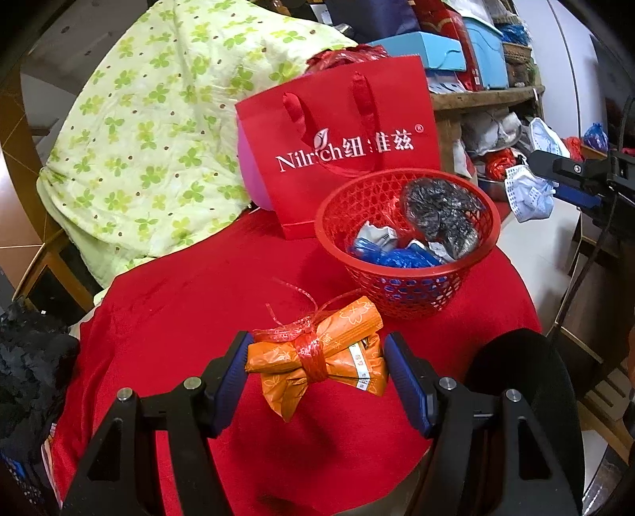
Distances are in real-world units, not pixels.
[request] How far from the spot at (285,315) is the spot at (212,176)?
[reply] 0.819 m
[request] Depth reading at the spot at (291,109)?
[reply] 0.347 m
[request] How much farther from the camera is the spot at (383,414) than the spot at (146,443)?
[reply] 0.195 m
